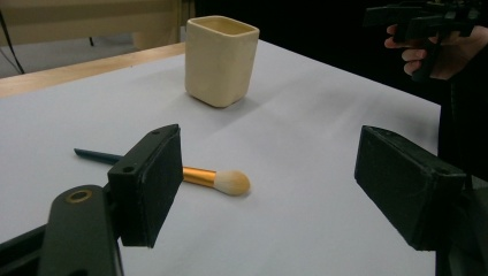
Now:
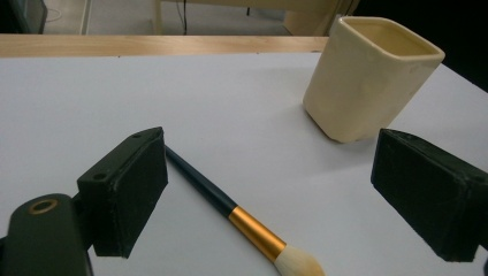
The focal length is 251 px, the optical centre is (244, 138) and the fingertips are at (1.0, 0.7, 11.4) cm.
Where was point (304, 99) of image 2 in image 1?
[186, 87]
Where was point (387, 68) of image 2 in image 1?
[230, 45]
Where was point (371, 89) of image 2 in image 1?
[227, 61]
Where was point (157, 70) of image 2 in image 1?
[41, 103]
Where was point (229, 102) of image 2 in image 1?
[128, 107]
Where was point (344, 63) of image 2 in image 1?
[204, 50]
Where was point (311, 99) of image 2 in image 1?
[191, 84]
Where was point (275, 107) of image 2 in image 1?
[166, 100]
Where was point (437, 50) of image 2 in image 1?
[254, 28]
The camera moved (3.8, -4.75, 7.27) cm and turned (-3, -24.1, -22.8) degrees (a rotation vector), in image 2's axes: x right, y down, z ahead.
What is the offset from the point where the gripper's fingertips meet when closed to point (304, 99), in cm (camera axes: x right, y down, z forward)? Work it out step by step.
Same point in image 1: (186, 87)
Lens distortion: small
Corrected for the turn = (186, 87) rotated by (3, 24.1, 22.8) degrees = (318, 75)
Shift in y = 75 - 99 = -24 px
Pixels from centre = 75 - 138 = -63 px
Depth = (focal length * move down - pixels from centre * move ahead) / shift = (251 * (-4.75) - (-63) * 7.27) / (-24) = (-1192.25 - (-458.01)) / (-24) = -734.24 / (-24) = 30.6 cm
Right of the camera = (x - centre x) * depth / focal length = (304 - 244) * 30.6 / 251 = 7.3 cm
Down from the camera = (y - centre y) * depth / focal length = (99 - 138) * 30.6 / 251 = -4.8 cm
From the fingertips = (right, down, depth) - fingertips = (7.3, -4.8, 30.6) - (1.0, 0.7, 11.4) = (6.3, -5.5, 19.2) cm
If I closed now, would that point be between the fingertips? no
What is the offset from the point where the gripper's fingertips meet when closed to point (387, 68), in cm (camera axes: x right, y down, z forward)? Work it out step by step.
Same point in image 1: (230, 45)
Lens distortion: small
Corrected for the turn = (230, 45) rotated by (3, 24.1, 22.8) degrees = (385, 44)
Shift in y = 44 - 68 = -24 px
Pixels from centre = 44 - 138 = -94 px
Depth = (focal length * move down - pixels from centre * move ahead) / shift = (251 * (-4.75) - (-94) * 7.27) / (-24) = (-1192.25 - (-683.38)) / (-24) = -508.87 / (-24) = 21.2 cm
Right of the camera: about 12.3 cm
Down from the camera: about -5.9 cm
From the fingertips = (right, down, depth) - fingertips = (12.3, -5.9, 21.2) - (1.0, 0.7, 11.4) = (11.3, -6.6, 9.8) cm
If I closed now, would that point be between the fingertips? no
